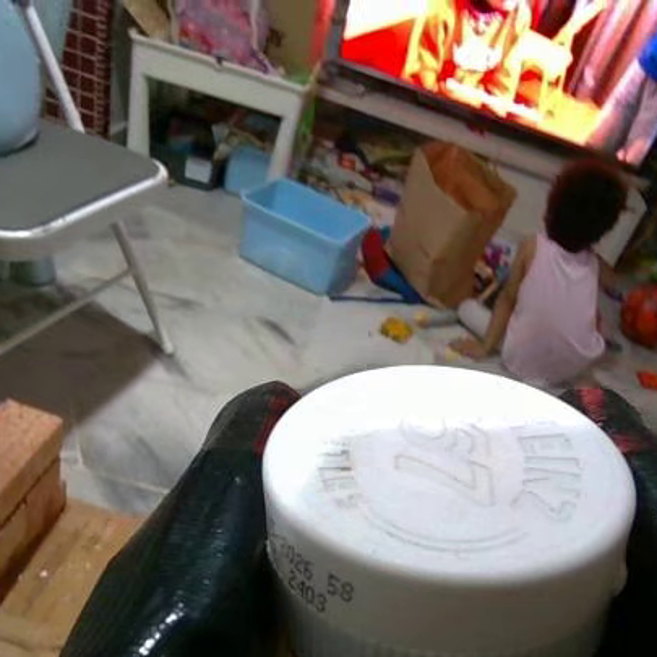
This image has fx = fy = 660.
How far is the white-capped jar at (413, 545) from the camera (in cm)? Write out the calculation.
Physical span ≈ 3.3 cm
Opposite edges: (270, 545), (625, 545)
Span in the image = 625 - 270 = 355 px
Depth = focal length × physical span / span in the image = 660 × 3.3 / 355 = 6.1 cm
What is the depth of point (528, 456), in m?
0.067
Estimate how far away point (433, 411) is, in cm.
7.2
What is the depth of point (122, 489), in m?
1.048
